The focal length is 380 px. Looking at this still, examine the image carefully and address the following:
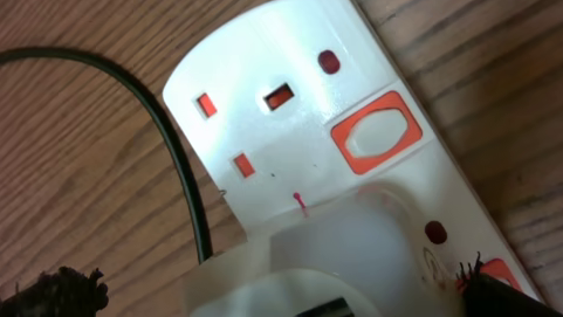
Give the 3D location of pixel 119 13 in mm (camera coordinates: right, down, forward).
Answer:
(-66, -59, 153)

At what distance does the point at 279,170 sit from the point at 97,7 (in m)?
0.11

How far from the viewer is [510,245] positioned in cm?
12.1

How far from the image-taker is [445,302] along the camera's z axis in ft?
0.26

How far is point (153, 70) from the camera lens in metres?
0.15

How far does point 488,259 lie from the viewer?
105 millimetres

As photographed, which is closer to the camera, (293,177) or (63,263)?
(293,177)

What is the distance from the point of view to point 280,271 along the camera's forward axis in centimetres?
8.3

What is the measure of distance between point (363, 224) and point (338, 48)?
0.161ft

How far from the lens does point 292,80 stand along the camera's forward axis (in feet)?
0.35

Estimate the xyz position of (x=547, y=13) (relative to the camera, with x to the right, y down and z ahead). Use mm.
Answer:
(73, -40, 104)

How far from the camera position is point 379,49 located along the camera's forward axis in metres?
0.10

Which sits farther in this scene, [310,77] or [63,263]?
[63,263]

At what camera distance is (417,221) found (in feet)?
0.34

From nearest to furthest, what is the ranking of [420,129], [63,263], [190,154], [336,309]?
1. [336,309]
2. [420,129]
3. [190,154]
4. [63,263]

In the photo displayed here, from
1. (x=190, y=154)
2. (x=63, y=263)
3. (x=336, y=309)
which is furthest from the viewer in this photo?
(x=63, y=263)

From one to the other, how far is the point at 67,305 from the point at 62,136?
0.12m

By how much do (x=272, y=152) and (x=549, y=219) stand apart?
87mm

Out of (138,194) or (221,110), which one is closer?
(221,110)

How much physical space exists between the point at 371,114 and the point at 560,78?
0.06m

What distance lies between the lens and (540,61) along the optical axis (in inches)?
4.20

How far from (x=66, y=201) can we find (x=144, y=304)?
6.5 cm

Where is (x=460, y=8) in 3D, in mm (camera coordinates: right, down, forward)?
(53, -44, 111)
